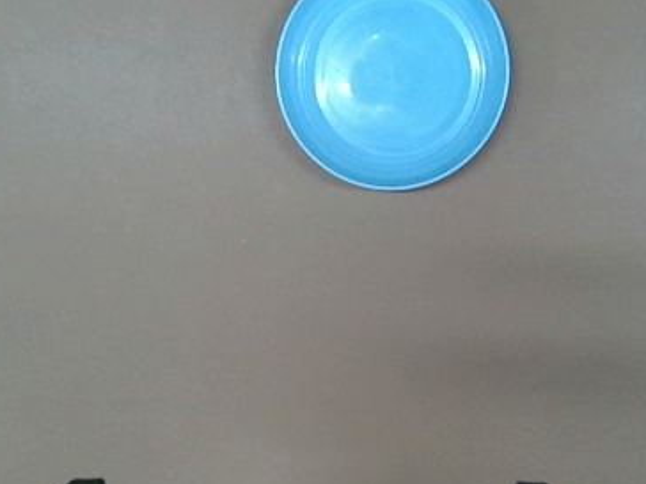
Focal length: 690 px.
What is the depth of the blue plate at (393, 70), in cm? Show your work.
Physical span ≈ 20.0 cm
Edge pixels: (286, 124), (497, 18)
Span in the image = sqrt((497 - 286)^2 + (124 - 18)^2) = 236 px
Distance = focal length * physical span / span in the image = 690 * 20.0 / 236 = 58.5 cm
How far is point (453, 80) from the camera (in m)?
0.60
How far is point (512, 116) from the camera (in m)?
0.61
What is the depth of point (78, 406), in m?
0.66
